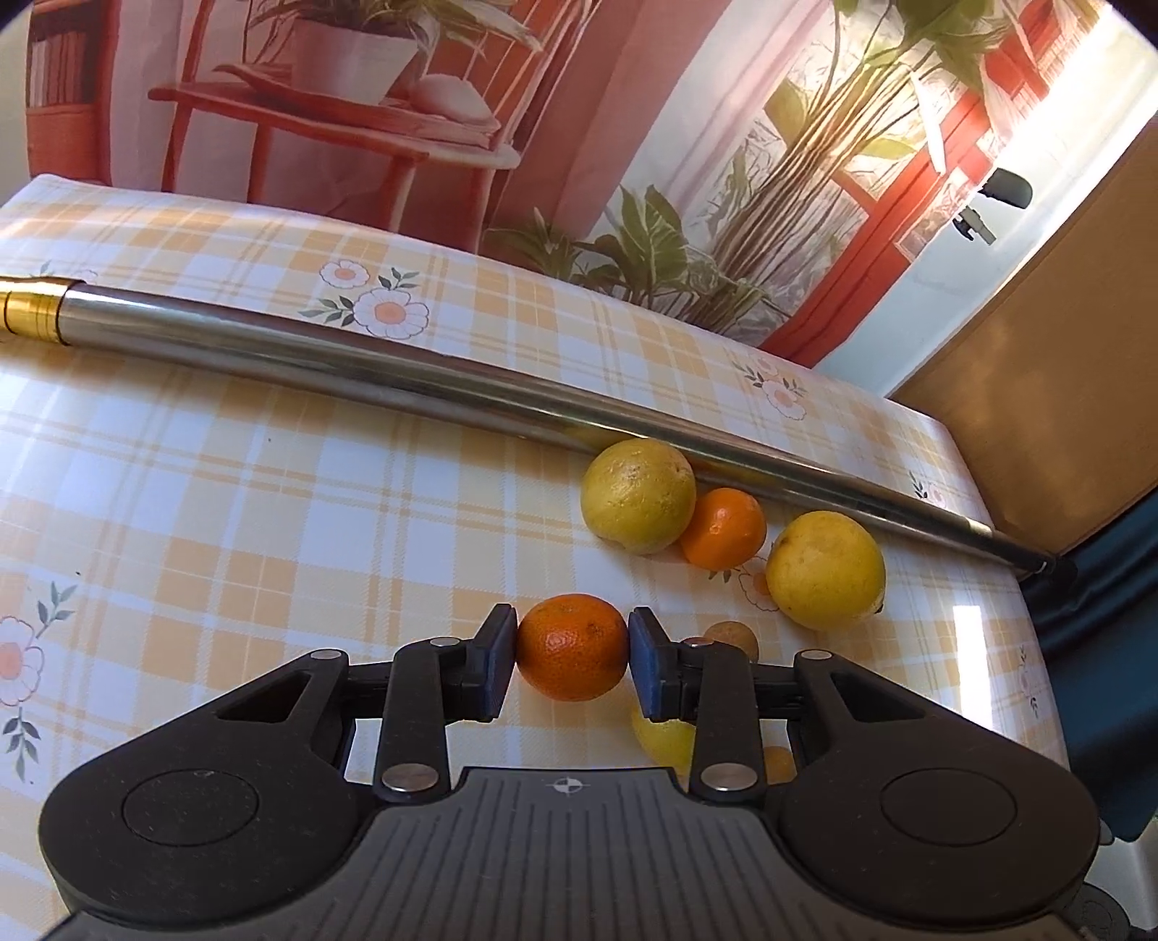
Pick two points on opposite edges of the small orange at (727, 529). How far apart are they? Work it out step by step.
Real size ≈ 4.1 cm
Endpoints: (708, 569), (745, 492)
Apparent size = √((745 - 708)² + (569 - 492)²) = 85 px
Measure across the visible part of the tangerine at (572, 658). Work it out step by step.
Real size ≈ 2.8 cm
Endpoints: (572, 593), (572, 701)
Apparent size = 701 - 593 = 108 px
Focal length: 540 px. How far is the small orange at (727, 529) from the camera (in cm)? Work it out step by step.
Depth = focal length · real size / apparent size = 540 · 4.1 / 85 = 26.0 cm
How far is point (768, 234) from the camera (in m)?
0.636
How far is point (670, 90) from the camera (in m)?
0.485
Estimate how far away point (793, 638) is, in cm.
26.5
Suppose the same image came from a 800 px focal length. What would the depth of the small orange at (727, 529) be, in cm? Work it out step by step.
Depth = focal length · real size / apparent size = 800 · 4.1 / 85 = 38.6 cm
